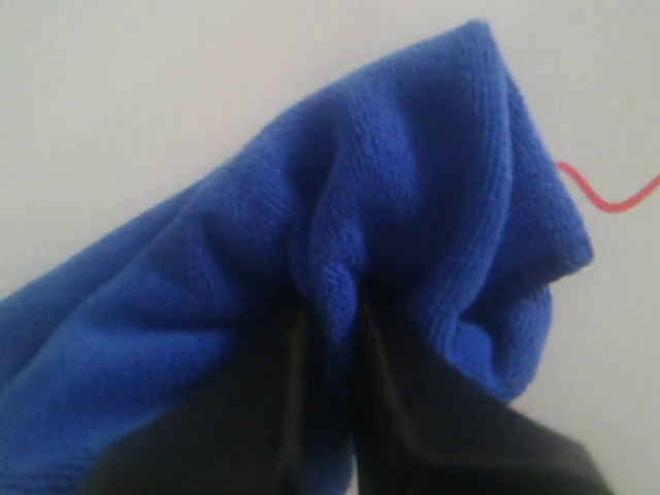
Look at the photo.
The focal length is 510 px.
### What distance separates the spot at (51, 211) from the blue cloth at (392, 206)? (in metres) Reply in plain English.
About 0.093 m apart.

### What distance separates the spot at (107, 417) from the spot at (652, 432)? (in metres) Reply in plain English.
About 0.152 m apart.

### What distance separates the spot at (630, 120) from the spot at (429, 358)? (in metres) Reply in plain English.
About 0.110 m apart.

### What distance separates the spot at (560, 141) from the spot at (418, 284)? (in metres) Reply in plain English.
About 0.071 m apart.

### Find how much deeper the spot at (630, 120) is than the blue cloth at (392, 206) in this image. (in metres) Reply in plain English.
0.043 m, approximately.

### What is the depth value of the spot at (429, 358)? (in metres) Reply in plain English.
It's roughly 0.083 m from the lens.

